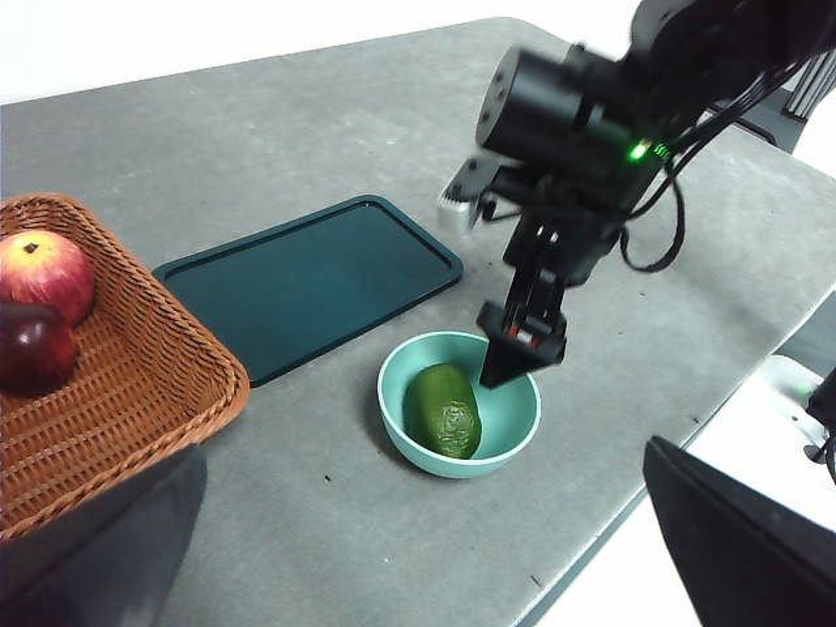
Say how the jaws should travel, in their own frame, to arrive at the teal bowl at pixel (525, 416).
right by 2.8 inches / down by 6.1 inches / forward by 11.0 inches
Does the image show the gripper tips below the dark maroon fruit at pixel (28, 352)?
yes
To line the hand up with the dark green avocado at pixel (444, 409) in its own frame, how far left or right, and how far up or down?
right by 0.4 inches / down by 5.6 inches
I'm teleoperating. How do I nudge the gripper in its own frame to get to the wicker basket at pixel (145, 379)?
left by 8.4 inches / down by 5.2 inches / forward by 11.8 inches
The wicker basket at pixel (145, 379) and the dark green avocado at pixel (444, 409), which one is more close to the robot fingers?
the dark green avocado
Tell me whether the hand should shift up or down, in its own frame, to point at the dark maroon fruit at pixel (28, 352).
down
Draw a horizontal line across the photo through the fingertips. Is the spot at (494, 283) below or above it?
above
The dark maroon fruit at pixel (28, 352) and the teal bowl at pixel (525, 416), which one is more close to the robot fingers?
the teal bowl
